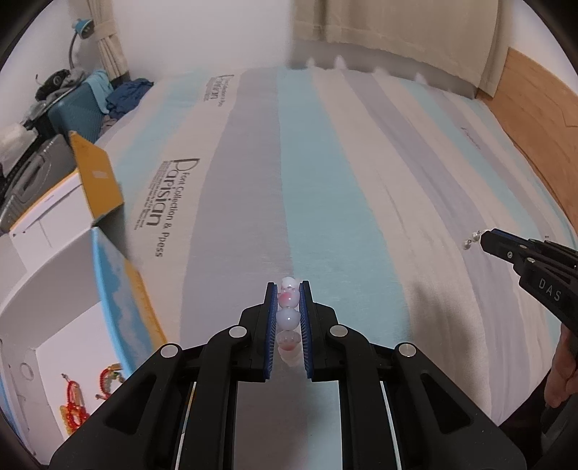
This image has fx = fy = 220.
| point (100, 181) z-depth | 9.4 in |
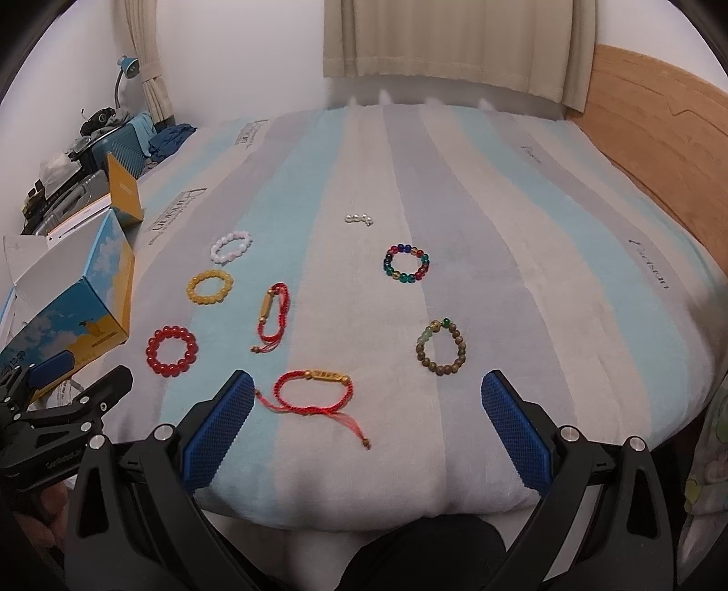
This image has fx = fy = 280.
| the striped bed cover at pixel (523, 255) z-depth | 14.7 in |
